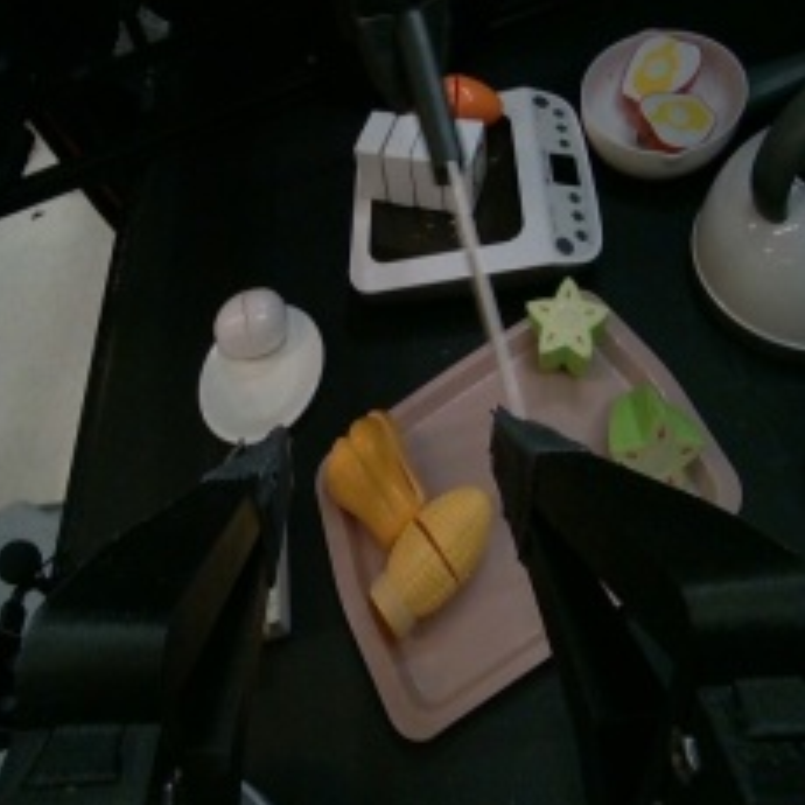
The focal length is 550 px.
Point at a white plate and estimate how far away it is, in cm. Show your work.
Location: (239, 397)
Endpoints: (204, 411), (321, 347)
Size in pixels = √((321 - 204)² + (411 - 347)²) = 133 px
True size ≈ 9.1 cm
Depth = focal length · true size / size in pixels = 550 · 9.1 / 133 = 37.6 cm
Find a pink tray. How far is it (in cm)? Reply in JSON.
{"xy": [491, 635], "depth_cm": 29.4}
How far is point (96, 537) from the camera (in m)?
0.382
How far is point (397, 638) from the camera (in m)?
0.302
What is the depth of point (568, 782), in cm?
25.6
